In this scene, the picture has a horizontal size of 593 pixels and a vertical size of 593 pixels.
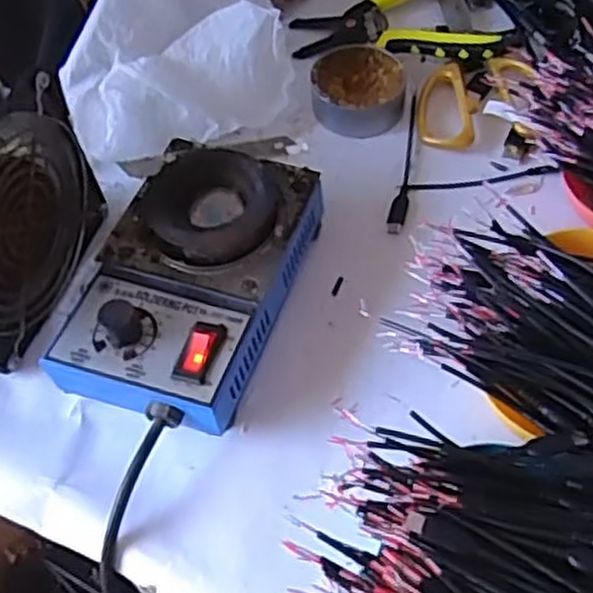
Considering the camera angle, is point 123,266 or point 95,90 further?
point 95,90

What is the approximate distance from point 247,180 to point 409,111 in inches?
6.54

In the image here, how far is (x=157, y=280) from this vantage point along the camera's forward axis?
15.91 inches

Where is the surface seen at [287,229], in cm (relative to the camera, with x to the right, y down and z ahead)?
(-0.4, -3.7, 41.3)

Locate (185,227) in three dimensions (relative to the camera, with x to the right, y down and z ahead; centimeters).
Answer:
(-5.6, -3.6, 39.5)

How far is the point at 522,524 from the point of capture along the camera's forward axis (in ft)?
1.05

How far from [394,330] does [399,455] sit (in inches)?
2.74

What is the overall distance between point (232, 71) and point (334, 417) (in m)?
0.23

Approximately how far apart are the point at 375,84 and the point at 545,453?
286mm

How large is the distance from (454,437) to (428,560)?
88mm

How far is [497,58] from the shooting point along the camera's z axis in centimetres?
50.7

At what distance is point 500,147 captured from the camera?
19.07 inches

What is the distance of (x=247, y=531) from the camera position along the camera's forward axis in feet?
1.23

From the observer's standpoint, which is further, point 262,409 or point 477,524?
point 262,409

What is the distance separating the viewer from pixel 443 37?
0.52 m

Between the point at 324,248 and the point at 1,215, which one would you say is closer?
the point at 1,215

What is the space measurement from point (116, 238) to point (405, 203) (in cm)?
17.1

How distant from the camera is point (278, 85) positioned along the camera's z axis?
1.613 ft

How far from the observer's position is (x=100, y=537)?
37.9 centimetres

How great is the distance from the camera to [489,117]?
1.598ft

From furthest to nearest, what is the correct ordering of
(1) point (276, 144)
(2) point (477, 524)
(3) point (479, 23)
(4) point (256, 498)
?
(3) point (479, 23)
(1) point (276, 144)
(4) point (256, 498)
(2) point (477, 524)

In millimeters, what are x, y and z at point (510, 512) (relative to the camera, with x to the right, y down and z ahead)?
(92, 93, 325)

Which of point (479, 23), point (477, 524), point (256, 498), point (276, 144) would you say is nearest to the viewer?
point (477, 524)
